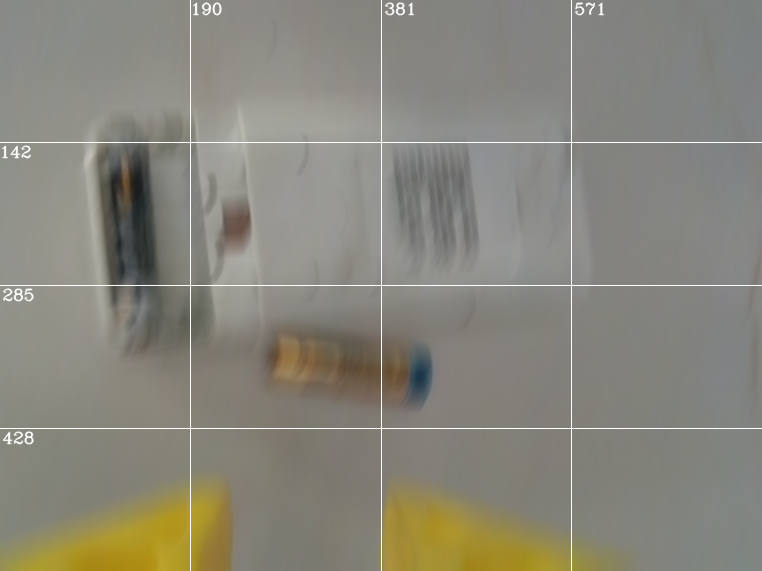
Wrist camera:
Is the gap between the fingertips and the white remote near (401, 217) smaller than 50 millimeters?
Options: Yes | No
No
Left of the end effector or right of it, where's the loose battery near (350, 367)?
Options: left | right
right
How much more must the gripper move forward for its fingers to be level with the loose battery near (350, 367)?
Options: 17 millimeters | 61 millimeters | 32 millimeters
61 millimeters
